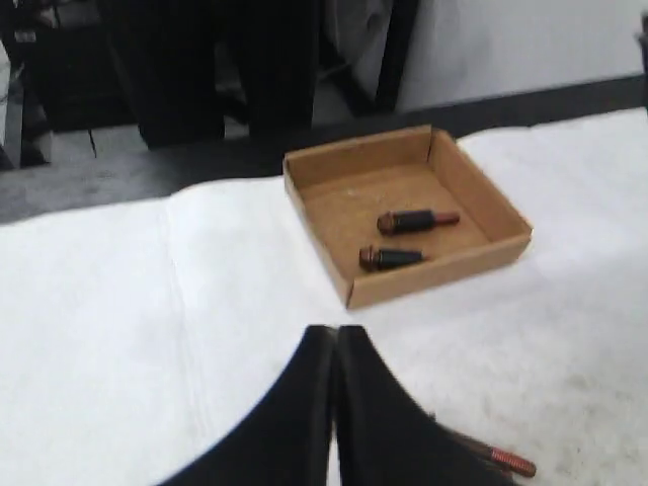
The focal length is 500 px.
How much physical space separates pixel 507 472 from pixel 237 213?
281mm

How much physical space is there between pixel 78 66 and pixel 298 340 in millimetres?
1418

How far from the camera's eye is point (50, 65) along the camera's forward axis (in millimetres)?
1447

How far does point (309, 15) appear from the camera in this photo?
75.3cm

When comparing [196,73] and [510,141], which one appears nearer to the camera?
[510,141]

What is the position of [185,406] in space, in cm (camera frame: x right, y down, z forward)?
(-8.8, 11.7, 31.8)

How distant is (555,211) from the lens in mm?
468

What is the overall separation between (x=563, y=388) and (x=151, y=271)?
0.31 metres

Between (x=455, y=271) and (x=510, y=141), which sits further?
(x=510, y=141)

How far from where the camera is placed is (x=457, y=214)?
44.3 centimetres

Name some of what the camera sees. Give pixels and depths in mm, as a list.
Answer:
- box (435,278): 384 mm

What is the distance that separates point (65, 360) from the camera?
336 millimetres

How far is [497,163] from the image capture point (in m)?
0.51

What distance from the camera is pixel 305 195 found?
46.1 centimetres

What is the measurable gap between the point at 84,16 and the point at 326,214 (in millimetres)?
1269

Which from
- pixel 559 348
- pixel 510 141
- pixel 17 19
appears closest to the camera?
pixel 559 348

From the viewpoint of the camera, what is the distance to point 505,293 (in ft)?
1.30

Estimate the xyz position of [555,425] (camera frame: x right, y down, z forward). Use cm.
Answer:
(14.8, 13.2, 32.5)
